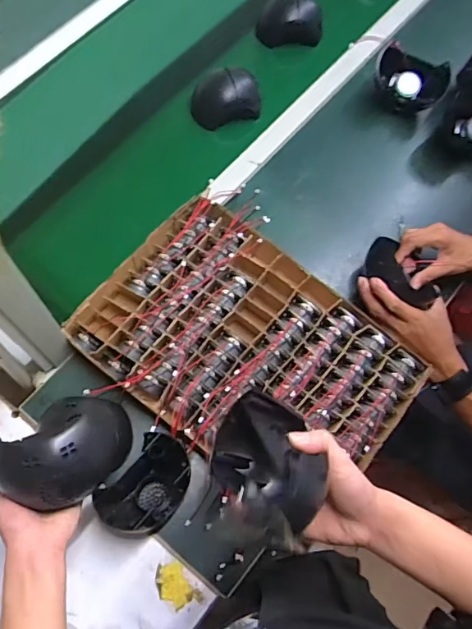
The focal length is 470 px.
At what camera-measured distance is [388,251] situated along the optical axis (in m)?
0.754

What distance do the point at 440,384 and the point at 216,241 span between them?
1.329ft

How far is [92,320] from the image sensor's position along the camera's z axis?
727mm

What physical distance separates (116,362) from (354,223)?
59.4cm

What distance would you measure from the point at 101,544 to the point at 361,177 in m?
0.832

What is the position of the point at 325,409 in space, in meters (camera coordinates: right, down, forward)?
(0.124, 0.133, 0.656)

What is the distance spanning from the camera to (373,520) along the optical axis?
1.317 feet

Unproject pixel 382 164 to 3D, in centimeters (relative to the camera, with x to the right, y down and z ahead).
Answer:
(28.7, -29.0, 98.1)

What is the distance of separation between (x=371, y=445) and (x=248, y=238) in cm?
35.7

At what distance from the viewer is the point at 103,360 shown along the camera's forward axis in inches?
26.69

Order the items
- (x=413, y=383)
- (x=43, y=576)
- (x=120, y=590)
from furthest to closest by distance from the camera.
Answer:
(x=413, y=383), (x=120, y=590), (x=43, y=576)

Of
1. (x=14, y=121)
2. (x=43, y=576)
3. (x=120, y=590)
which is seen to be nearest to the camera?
(x=43, y=576)

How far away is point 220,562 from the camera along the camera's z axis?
615 millimetres

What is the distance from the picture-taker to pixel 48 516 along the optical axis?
0.460 m

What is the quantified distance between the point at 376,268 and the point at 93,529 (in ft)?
1.837

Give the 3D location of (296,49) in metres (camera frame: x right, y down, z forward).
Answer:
(0.119, -0.526, 1.015)

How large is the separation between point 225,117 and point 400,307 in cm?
48.0

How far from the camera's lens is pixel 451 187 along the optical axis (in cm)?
92.2

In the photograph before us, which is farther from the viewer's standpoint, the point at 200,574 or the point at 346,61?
the point at 346,61

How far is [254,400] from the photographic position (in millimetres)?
410

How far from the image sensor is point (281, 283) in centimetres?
74.1

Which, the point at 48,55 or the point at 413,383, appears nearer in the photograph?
the point at 413,383

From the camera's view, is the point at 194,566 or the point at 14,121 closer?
the point at 194,566
